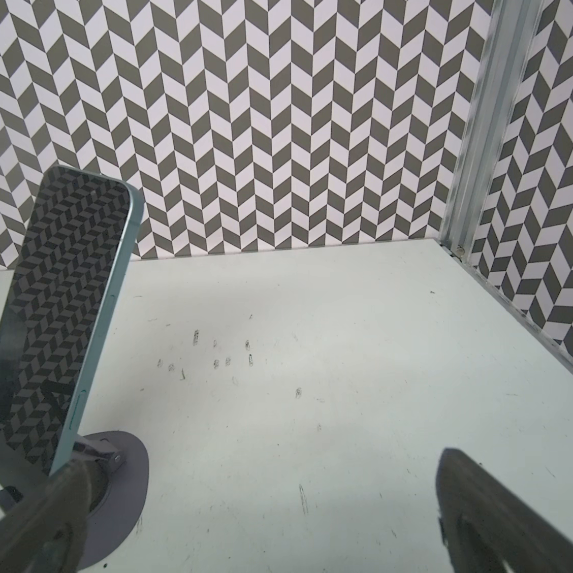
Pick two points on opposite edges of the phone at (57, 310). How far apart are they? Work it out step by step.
Real span ≈ 14.9 cm
Edges: (4, 487), (99, 174)
Apparent span = √((99 - 4)² + (487 - 174)²) = 327 px
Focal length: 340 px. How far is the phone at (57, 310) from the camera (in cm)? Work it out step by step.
Distance = focal length · real span / apparent span = 340 · 14.9 / 327 = 15.5 cm
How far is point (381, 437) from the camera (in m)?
0.234
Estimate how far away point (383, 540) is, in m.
0.184
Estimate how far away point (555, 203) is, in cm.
35.1
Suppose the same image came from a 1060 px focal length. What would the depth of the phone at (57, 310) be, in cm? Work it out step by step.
Distance = focal length · real span / apparent span = 1060 · 14.9 / 327 = 48.3 cm
